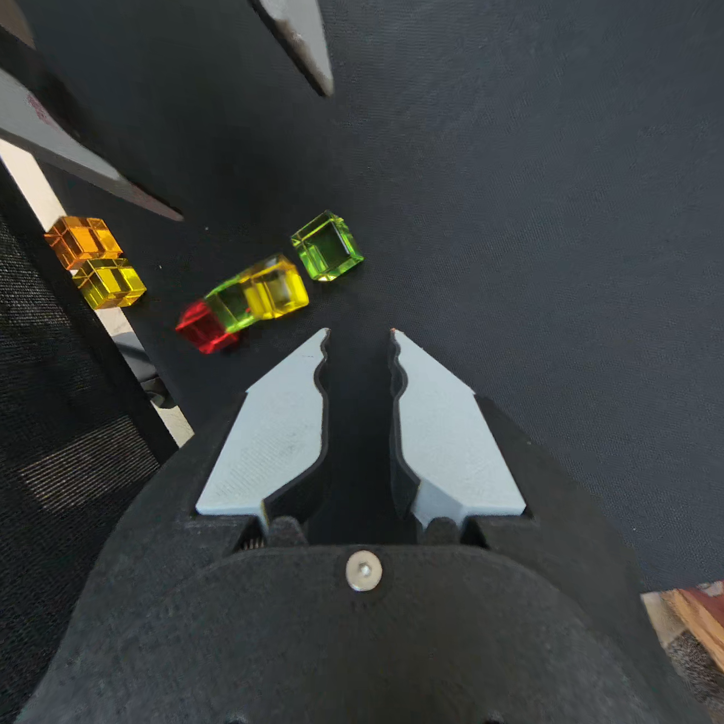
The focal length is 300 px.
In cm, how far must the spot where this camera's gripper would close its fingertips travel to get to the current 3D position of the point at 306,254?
4.9

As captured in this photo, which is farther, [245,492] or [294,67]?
[294,67]

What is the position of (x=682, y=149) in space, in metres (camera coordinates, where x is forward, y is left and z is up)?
(0.125, -0.133, 0.088)

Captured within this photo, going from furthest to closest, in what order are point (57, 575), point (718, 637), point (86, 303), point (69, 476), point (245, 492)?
point (718, 637) > point (86, 303) > point (69, 476) > point (57, 575) > point (245, 492)

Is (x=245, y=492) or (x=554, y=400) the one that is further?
(x=554, y=400)

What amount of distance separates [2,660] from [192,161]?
235mm

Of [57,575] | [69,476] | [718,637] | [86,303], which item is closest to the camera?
[57,575]

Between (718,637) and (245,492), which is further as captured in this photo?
(718,637)

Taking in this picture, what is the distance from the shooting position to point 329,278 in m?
0.16

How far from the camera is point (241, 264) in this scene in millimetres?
188

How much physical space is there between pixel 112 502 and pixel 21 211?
186mm

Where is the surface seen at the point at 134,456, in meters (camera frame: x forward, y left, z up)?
(0.186, 0.139, -0.058)

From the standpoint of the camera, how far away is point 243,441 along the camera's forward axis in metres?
0.08

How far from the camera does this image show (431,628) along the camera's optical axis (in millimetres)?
44

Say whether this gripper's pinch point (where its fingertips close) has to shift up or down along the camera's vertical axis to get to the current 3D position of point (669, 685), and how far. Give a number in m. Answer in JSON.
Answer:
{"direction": "down", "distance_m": 0.059}

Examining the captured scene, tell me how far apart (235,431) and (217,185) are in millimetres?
164

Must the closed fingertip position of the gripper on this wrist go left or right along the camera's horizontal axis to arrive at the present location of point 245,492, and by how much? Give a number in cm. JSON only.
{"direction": "left", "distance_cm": 2.5}

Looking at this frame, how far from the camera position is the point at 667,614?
0.66m

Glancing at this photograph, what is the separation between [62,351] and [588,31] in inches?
11.74

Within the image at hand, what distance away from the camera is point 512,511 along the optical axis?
6.3 centimetres

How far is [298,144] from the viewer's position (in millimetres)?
161

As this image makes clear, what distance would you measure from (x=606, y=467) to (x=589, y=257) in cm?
10.5

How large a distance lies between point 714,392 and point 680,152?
4.15 inches

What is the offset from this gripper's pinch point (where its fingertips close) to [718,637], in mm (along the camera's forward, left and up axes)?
(375, -620, -493)

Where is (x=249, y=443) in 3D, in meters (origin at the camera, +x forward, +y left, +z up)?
(0.077, 0.029, -0.021)

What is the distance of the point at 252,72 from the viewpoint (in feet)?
0.52

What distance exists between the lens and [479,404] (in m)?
0.09
